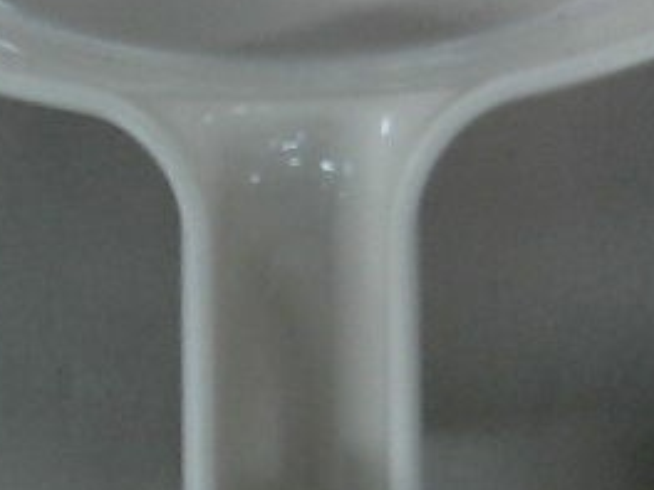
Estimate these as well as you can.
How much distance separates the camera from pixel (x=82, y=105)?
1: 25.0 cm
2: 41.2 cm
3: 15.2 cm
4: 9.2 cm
3

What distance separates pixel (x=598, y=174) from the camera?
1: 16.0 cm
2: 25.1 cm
2

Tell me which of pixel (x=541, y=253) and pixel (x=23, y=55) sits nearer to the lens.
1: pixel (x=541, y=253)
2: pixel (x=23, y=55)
2

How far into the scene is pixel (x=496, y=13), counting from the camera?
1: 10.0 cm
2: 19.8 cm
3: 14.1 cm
2

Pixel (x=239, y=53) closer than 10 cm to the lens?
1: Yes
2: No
2

